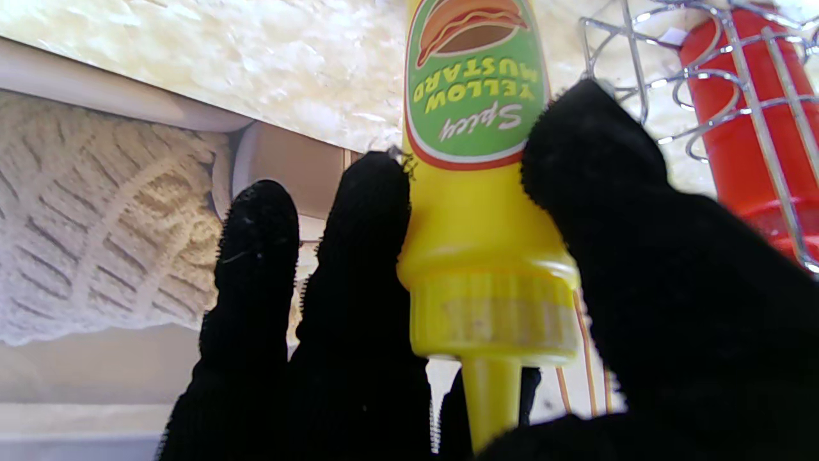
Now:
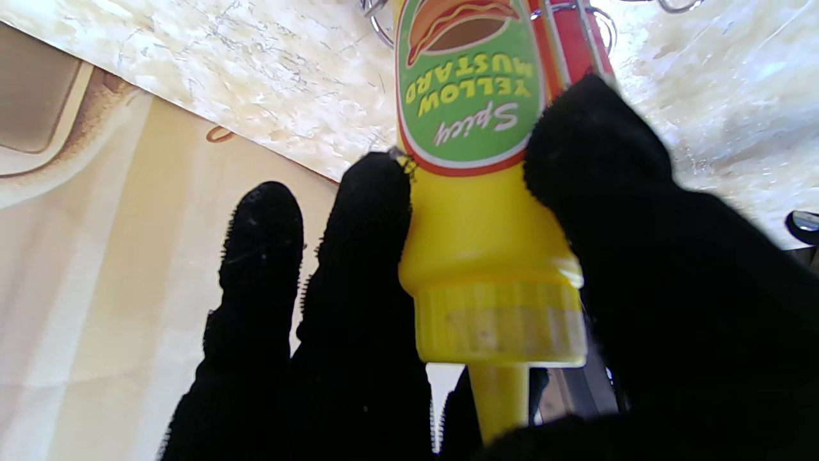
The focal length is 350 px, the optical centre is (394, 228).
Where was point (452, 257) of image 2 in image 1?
moved
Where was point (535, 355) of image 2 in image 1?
moved
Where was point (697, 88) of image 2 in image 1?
out of view
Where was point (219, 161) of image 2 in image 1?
hidden
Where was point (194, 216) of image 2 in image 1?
hidden
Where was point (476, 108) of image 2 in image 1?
moved
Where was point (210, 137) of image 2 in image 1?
hidden
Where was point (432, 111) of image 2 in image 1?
moved
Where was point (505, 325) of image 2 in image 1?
moved
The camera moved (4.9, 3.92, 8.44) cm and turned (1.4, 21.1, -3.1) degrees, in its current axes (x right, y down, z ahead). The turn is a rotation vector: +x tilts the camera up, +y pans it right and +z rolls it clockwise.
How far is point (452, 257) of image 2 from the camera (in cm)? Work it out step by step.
Same point in image 1: it moved, so can't triangulate
Depth ≈ 8.0 cm
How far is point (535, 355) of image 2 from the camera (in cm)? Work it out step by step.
Same point in image 1: it moved, so can't triangulate
Depth ≈ 7.2 cm
